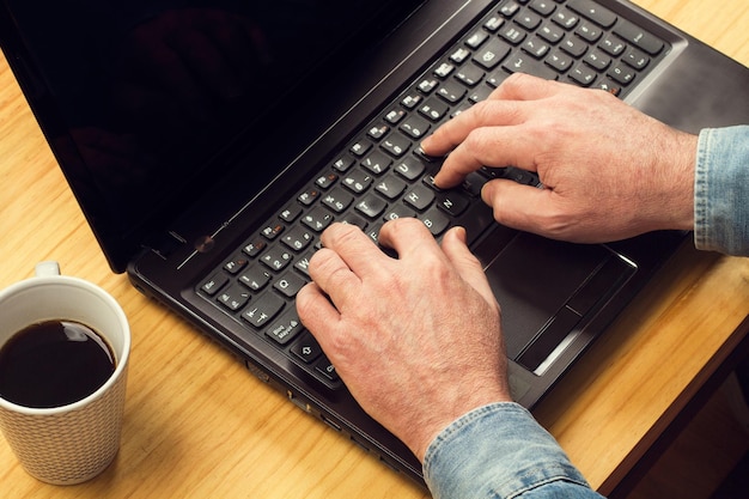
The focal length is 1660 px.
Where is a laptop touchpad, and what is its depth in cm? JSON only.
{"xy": [549, 291], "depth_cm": 106.6}
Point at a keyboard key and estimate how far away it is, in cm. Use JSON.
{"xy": [639, 37], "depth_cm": 116.6}
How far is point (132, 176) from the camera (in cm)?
102.4
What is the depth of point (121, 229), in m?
1.043
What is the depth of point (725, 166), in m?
1.073
